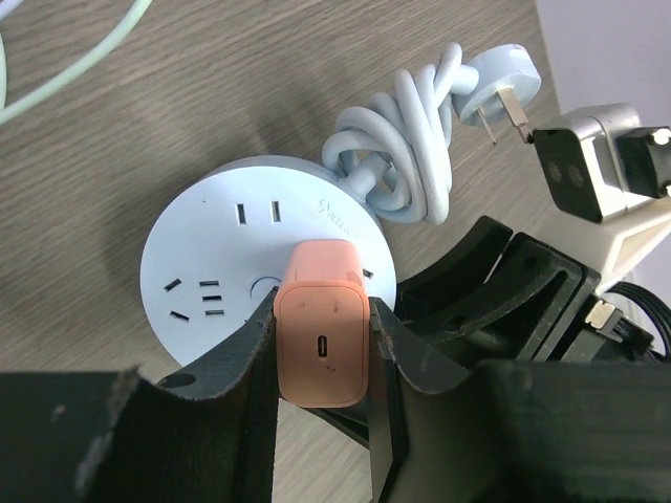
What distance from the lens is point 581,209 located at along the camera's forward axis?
0.548 feet

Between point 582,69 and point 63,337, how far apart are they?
1.488ft

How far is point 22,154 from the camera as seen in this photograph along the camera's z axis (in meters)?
0.155

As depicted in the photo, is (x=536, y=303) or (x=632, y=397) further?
(x=536, y=303)

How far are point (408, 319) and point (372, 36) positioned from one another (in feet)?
0.563

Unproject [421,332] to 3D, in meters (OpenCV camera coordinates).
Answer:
(0.032, 0.029, 0.153)

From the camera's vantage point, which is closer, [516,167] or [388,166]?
[388,166]

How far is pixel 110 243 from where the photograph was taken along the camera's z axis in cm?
17.5

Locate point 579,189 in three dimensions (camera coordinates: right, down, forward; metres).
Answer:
(0.097, -0.026, 0.163)

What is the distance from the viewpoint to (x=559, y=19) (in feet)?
1.170

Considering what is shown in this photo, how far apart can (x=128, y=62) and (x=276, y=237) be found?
103 mm

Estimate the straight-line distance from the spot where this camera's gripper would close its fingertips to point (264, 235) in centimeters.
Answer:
3.4

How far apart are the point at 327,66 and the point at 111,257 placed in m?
0.151

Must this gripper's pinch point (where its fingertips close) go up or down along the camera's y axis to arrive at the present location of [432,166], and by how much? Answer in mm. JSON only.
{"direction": "up", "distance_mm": 48}

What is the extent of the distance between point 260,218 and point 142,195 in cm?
6.8

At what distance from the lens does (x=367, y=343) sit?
11.9cm

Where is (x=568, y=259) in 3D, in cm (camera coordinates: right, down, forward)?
(8.1, 0.2, 14.3)

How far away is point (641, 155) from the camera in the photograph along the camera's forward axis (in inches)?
5.57

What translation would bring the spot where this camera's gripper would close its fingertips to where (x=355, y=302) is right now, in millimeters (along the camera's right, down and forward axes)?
(9, -5, -33)

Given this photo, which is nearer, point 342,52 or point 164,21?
point 164,21

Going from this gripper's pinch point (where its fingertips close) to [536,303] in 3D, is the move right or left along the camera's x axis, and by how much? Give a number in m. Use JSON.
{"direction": "right", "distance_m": 0.073}

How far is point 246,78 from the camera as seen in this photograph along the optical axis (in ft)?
0.667

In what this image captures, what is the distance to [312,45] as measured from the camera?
22.3 centimetres

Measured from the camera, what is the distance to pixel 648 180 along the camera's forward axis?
14.3 cm

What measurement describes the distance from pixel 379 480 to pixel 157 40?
191mm

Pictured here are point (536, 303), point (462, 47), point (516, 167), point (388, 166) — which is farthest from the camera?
point (516, 167)

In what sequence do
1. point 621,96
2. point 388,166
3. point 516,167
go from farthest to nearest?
point 621,96
point 516,167
point 388,166
